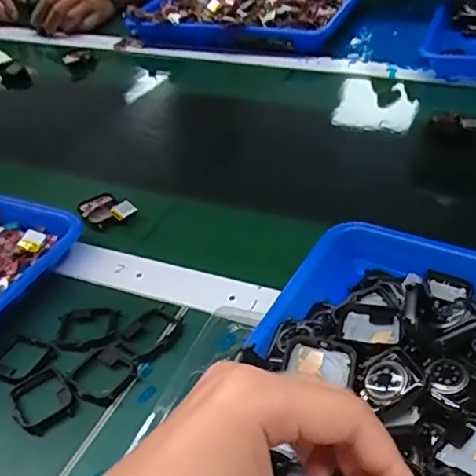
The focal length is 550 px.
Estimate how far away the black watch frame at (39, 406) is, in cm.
37.4
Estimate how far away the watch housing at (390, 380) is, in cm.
31.4
